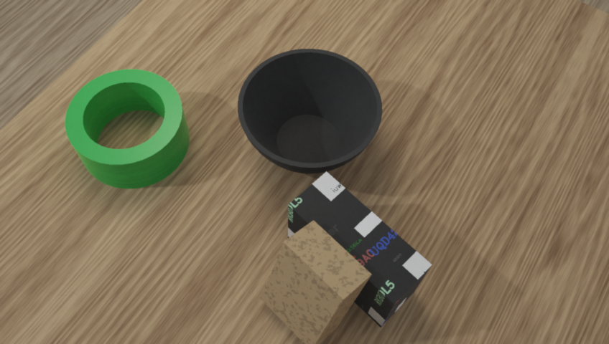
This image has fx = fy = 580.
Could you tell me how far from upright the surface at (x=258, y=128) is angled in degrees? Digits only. 28
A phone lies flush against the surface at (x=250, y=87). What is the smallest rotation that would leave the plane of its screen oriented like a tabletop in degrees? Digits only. 75
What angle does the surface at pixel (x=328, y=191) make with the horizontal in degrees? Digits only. 0
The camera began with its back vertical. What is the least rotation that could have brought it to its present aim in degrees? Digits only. 61
